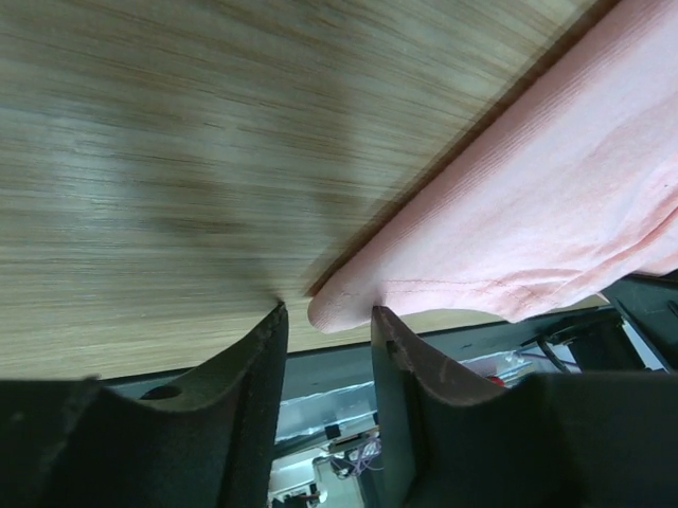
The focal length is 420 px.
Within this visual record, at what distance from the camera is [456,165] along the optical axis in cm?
9.2

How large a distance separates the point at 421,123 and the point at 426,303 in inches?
3.75

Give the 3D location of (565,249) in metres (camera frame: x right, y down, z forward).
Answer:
(0.081, -0.003, 0.148)

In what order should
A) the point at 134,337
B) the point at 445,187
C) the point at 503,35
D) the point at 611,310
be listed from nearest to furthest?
1. the point at 503,35
2. the point at 445,187
3. the point at 134,337
4. the point at 611,310

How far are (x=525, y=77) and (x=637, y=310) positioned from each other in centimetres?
22.9

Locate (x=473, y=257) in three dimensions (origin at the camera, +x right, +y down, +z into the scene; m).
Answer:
(0.043, 0.000, 0.135)

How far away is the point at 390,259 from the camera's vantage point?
0.12 m

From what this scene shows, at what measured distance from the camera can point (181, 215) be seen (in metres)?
0.08

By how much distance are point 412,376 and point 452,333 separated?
0.23 meters

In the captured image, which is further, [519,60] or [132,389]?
[132,389]

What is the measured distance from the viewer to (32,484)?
0.03 metres

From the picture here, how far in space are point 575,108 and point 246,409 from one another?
8.1 cm

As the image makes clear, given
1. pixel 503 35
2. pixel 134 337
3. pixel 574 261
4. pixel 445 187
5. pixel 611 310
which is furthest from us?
pixel 611 310

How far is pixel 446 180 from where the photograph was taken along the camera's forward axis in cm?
9.5

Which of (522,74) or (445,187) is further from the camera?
(445,187)

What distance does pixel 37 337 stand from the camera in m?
0.11

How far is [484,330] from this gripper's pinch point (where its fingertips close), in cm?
21.1

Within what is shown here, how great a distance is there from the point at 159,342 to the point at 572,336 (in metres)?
0.45

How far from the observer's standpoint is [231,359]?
9.0 centimetres

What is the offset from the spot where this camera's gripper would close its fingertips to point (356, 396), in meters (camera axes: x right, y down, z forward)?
(0.021, 0.129, 0.288)

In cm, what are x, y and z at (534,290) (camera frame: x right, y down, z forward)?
(8.4, 1.5, 18.0)

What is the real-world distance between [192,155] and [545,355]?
50.6 centimetres

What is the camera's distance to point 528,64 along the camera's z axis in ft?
0.24

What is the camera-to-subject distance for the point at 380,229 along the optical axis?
0.12 m

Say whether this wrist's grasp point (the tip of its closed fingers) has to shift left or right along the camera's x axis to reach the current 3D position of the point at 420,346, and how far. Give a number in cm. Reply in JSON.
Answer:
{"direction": "right", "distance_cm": 2.2}

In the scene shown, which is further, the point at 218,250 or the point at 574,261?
the point at 574,261

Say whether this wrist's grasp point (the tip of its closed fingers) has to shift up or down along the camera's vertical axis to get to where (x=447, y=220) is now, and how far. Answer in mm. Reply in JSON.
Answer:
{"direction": "up", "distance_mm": 27}
